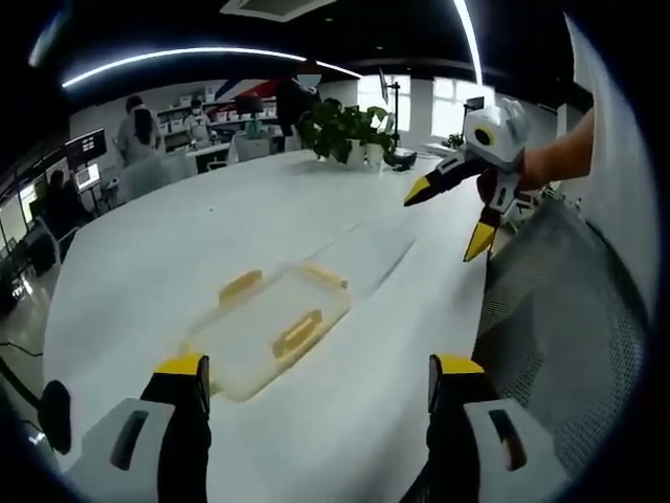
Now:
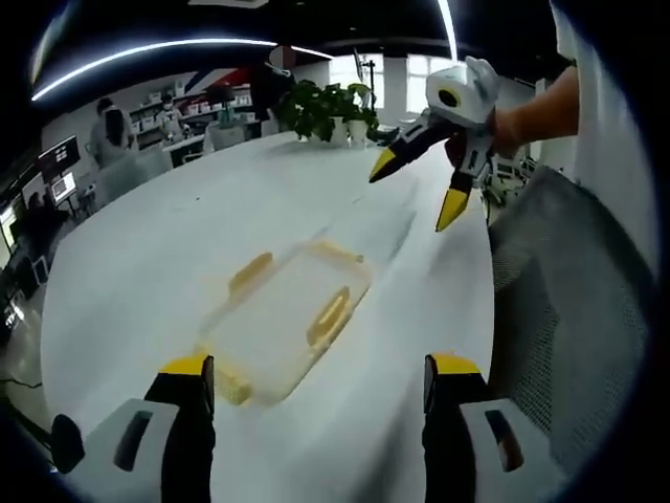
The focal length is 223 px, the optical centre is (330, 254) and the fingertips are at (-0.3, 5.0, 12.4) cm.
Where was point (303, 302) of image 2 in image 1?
[281, 318]
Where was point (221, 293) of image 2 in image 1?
[212, 300]
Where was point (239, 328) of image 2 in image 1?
[222, 333]
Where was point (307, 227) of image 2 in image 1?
[304, 248]
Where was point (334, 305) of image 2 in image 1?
[303, 325]
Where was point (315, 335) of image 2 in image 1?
[282, 349]
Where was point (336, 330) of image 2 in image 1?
[305, 347]
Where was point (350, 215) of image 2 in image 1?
[346, 240]
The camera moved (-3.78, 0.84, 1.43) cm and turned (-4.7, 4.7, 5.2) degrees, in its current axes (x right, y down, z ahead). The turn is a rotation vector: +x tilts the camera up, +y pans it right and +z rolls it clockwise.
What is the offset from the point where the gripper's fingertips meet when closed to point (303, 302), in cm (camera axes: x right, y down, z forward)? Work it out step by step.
Match in image 1: (281, 318)
Lens distortion: small
With the camera's turn undone = (281, 318) rotated by (4.7, -4.7, -5.2) degrees = (268, 305)
Disparity in x = 268 - 303 = -35 px
Pixels from centre = 268 - 330 = -62 px
Depth = (focal length * move right - pixels from centre * move ahead) / disparity = (223 * (-3.78) - (-62) * 1.43) / (-35) = (-842.94 - (-88.66)) / (-35) = -754.28 / (-35) = 21.6 cm
Right of the camera = (x - centre x) * depth / focal length = (303 - 330) * 21.6 / 223 = -2.6 cm
Down from the camera = (y - centre y) * depth / focal length = (302 - 254) * 21.6 / 223 = 4.6 cm
Offset = (right, down, depth) - fingertips = (-2.6, 4.6, 21.6) - (-0.3, 5.0, 12.4) = (-2.3, -0.4, 9.2) cm
If I closed now, would that point be between the fingertips? no
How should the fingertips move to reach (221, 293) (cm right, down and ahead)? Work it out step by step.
Match in image 1: (212, 300)
Lens distortion: too large to triangulate
Depth by eye ~ 22.4 cm
Right of the camera ~ -12.1 cm
Down from the camera ~ 4.4 cm
Offset = (right, down, depth) - fingertips = (-12.1, 4.4, 22.4) - (-0.3, 5.0, 12.4) = (-11.8, -0.6, 10.0) cm
If I closed now, would that point be between the fingertips? no
